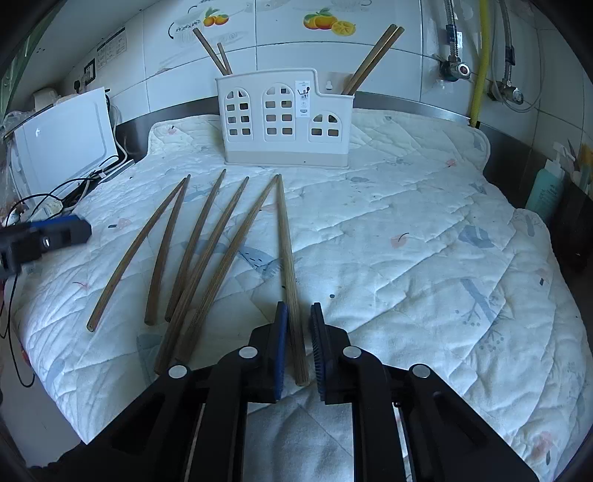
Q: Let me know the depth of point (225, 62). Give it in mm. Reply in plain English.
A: The camera is separated from point (225, 62) by 225mm.
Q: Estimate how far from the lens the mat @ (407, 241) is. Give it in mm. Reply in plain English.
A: The mat @ (407, 241) lies at roughly 177mm from the camera.
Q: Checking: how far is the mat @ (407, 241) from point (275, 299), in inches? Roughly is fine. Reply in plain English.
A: Measured in 3D, the distance from the mat @ (407, 241) to point (275, 299) is 5in.
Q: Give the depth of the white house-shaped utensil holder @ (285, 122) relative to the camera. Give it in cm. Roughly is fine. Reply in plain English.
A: The range from the camera to the white house-shaped utensil holder @ (285, 122) is 27cm.
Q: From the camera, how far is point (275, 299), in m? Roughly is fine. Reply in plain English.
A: Point (275, 299) has a depth from the camera of 0.14m.
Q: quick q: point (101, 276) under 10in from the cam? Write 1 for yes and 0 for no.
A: 1
